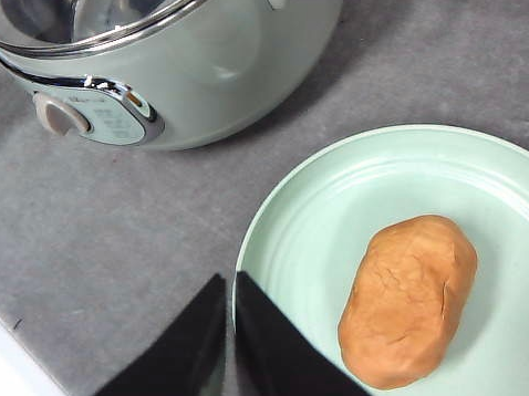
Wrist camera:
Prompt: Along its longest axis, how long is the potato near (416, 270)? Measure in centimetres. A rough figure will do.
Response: 9 cm

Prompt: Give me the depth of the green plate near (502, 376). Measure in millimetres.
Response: 253 mm

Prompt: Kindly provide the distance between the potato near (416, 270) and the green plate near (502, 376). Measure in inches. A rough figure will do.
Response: 3 in

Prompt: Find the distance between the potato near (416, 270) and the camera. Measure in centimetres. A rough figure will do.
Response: 24 cm

